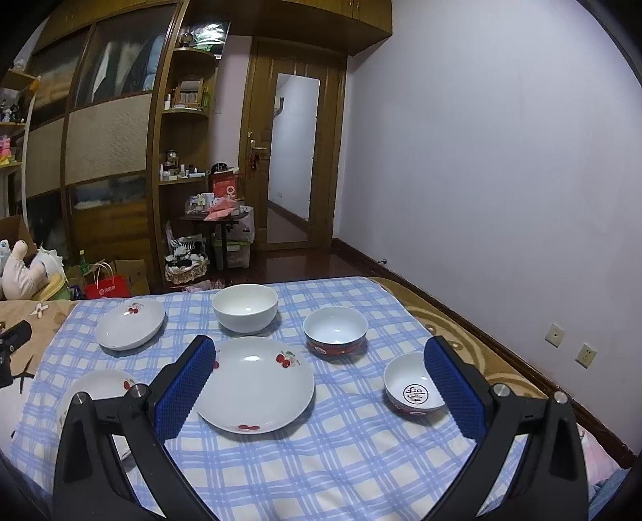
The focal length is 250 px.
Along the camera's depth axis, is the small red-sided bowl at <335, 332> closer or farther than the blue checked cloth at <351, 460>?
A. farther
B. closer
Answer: A.
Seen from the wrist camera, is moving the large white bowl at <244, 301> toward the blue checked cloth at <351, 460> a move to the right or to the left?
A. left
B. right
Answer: B.
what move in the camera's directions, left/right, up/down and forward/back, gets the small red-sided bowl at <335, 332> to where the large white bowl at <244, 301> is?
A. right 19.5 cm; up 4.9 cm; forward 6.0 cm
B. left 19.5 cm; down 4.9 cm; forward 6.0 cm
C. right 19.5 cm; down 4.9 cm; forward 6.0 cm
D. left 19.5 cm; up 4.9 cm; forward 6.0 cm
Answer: D.
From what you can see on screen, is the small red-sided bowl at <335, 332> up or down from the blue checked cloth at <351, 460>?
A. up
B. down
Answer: A.
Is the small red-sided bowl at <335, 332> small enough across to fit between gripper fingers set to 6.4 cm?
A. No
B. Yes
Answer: A.
